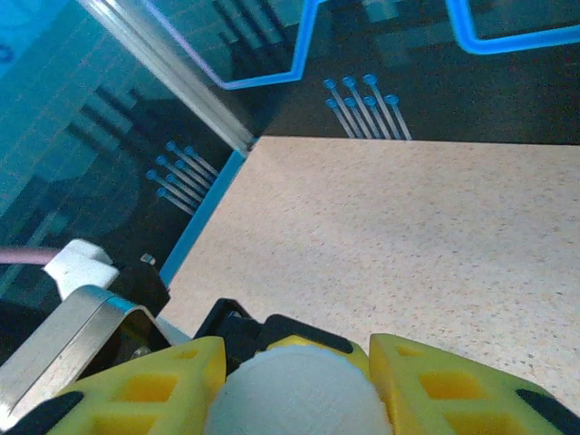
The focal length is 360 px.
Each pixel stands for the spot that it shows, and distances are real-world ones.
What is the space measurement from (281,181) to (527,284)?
0.440 m

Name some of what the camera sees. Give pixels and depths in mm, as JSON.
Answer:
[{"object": "white cap", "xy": [292, 403], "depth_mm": 76}]

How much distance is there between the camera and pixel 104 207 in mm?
679

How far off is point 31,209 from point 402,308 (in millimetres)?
614

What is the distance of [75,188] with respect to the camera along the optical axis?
25.14 inches

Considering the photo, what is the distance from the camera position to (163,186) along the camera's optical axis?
75.6 centimetres

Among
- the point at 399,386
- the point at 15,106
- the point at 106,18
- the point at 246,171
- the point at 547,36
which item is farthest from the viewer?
the point at 246,171

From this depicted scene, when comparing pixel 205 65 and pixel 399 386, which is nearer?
pixel 399 386

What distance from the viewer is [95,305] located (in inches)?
4.16

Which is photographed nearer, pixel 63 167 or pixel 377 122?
pixel 377 122

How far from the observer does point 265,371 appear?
3.23 inches

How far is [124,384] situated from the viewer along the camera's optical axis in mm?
68

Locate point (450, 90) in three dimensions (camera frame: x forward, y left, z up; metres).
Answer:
(0.438, -0.198, 0.163)

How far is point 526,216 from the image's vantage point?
405 millimetres

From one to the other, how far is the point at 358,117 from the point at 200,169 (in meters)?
0.396

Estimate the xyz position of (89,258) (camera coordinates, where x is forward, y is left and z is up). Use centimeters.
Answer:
(13.2, 7.6, -1.4)

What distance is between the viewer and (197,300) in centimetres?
65.0
